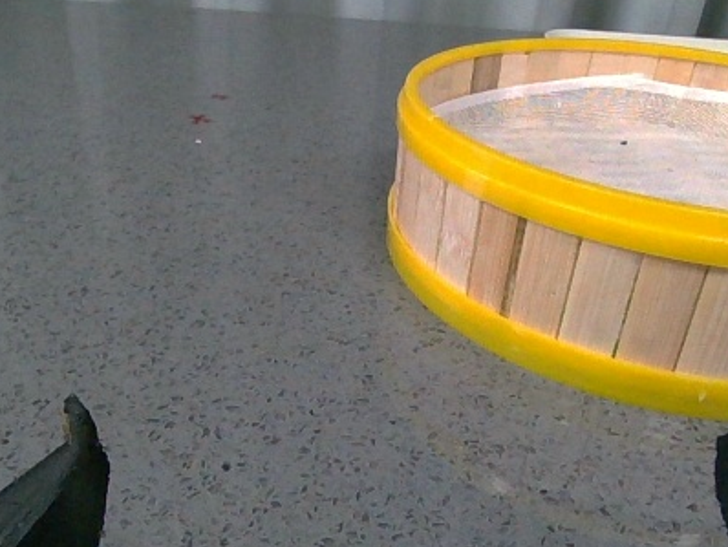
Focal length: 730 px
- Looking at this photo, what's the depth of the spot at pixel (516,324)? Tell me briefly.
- 9.4 inches from the camera.
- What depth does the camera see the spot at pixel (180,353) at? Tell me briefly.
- Estimated at 9.4 inches.
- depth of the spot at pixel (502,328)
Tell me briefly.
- It's roughly 9.6 inches from the lens.
